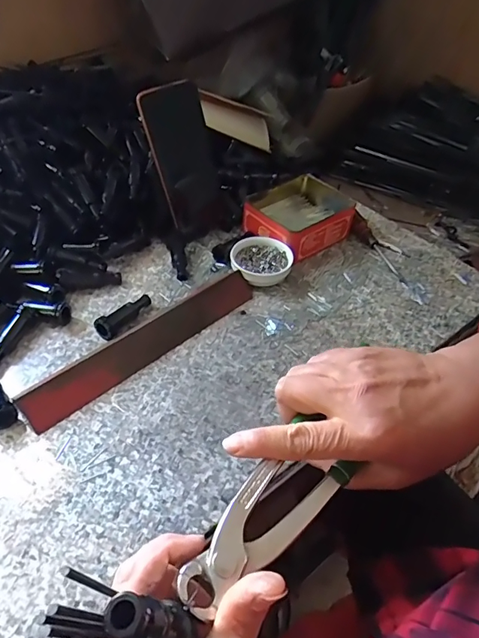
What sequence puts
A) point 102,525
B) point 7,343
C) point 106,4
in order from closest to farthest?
point 102,525
point 7,343
point 106,4

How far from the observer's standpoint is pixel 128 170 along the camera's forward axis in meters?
0.58

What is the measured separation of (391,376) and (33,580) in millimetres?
274

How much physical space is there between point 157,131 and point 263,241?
7.97 inches

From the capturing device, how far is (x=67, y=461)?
0.36 meters

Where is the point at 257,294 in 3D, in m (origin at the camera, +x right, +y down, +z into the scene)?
(0.020, -0.028, 0.520)

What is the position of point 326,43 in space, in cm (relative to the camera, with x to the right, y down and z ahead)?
(15.2, -48.1, 78.0)

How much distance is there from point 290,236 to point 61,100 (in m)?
0.34

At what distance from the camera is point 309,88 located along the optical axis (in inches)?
30.73

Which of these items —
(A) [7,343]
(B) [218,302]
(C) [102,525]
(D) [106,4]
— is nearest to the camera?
(C) [102,525]

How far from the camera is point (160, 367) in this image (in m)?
0.44

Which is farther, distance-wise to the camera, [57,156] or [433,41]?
[433,41]

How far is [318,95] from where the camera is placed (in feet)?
2.55

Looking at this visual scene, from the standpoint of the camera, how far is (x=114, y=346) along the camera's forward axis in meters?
0.43

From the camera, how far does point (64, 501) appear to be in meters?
0.34

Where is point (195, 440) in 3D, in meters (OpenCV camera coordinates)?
(-0.038, 0.104, 0.384)

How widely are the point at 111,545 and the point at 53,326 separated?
237 millimetres

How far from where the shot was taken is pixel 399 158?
758mm

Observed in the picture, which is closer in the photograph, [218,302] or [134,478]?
[134,478]

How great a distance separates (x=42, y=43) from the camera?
61.8 cm

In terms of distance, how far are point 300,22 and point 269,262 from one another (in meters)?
0.46

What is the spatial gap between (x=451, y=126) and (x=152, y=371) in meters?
0.65

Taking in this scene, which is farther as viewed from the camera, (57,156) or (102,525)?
(57,156)
